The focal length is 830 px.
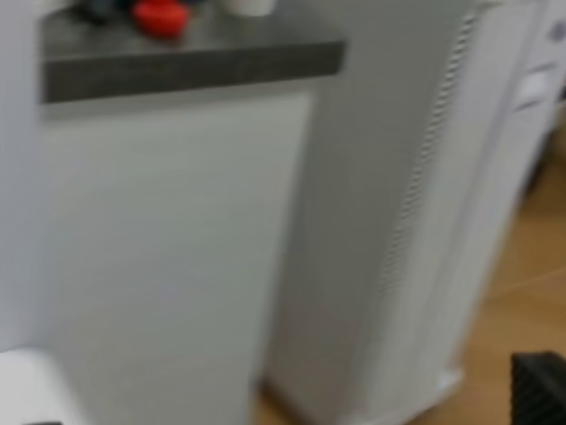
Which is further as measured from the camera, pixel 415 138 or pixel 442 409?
pixel 442 409

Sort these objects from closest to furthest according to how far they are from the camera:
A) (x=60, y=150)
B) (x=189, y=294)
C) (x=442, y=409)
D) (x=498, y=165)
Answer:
1. (x=60, y=150)
2. (x=189, y=294)
3. (x=498, y=165)
4. (x=442, y=409)

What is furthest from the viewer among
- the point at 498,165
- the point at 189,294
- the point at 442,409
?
the point at 442,409

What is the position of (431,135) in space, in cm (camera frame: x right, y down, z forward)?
(21.6, -11.2, 119.7)

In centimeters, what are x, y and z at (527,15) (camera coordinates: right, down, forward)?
(33.7, -27.1, 113.7)

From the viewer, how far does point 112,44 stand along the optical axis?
0.774m

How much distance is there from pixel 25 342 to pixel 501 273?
1691 mm

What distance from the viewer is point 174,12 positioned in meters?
0.805

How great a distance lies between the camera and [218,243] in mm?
1028

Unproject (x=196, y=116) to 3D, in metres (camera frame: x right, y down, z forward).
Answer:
(-0.090, -0.100, 0.878)

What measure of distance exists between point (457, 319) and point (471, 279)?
0.354ft

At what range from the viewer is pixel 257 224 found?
3.470ft

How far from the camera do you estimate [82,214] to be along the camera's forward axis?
858mm

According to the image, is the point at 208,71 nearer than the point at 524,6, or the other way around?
the point at 208,71

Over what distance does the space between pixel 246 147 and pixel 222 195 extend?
0.215 ft

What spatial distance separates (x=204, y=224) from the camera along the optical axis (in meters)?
0.992

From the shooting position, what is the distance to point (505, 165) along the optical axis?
4.451 ft

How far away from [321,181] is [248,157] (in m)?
0.453

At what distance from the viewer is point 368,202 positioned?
1341mm

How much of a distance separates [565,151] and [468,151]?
172.3 cm

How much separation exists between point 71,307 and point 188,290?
0.165m

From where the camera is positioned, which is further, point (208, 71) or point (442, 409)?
point (442, 409)

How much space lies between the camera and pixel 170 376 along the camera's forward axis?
3.722 feet
